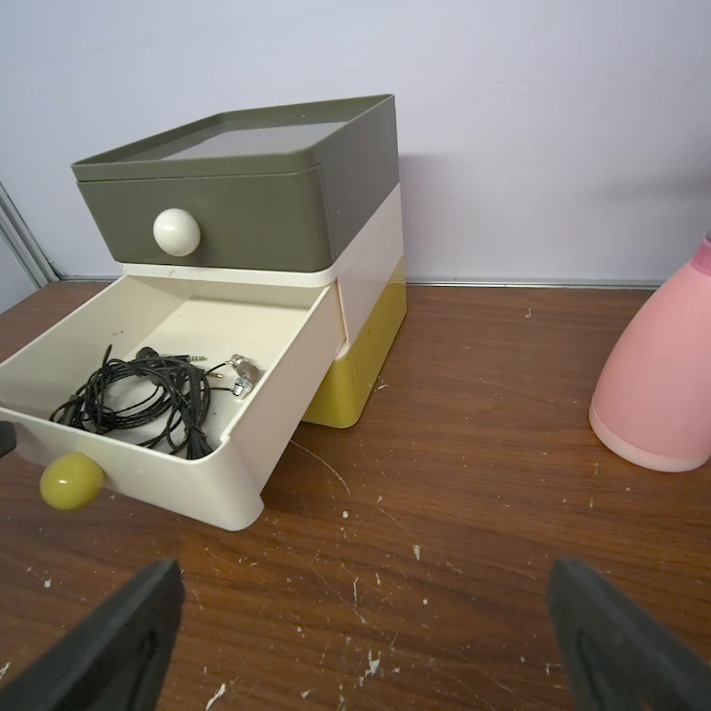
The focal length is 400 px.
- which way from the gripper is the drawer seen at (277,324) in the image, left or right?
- left
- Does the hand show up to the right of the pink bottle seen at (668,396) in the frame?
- no
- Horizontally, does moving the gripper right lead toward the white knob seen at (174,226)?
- no
